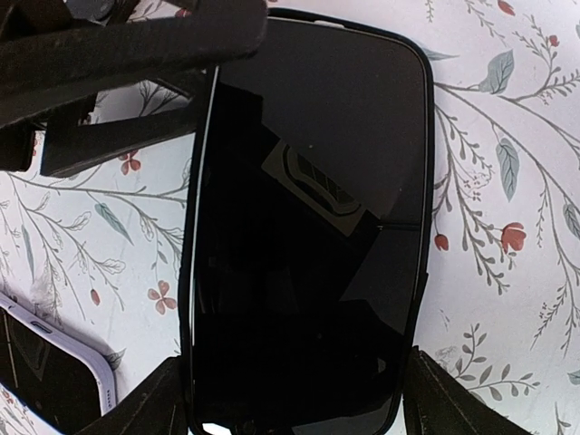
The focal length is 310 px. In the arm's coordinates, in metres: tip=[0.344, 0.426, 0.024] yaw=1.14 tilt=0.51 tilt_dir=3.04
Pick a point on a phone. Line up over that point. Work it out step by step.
Phone: pixel (303, 280)
Where the gripper would land: (295, 374)
Offset right in the image ≈ 0.003 m
Offset up in the image ≈ 0.032 m
Image right, in the arm's axes = (cos(yaw), sin(yaw)) = (cos(1.14), sin(1.14)) = (0.418, 0.909)
Image up, in the arm's axes = (-sin(yaw), cos(yaw)) = (-0.909, 0.418)
Move = offset right × image right + offset up × image up = 0.003 × (0.418, 0.909) + 0.032 × (-0.909, 0.418) = (-0.028, 0.016) m
Goal = tip + move = (0.344, 0.426) + (-0.028, 0.016) = (0.316, 0.442) m
Distance to move = √((-0.028)² + 0.016²) = 0.032 m
Already lined up (within 0.02 m)? 0.032 ≥ 0.02, so no
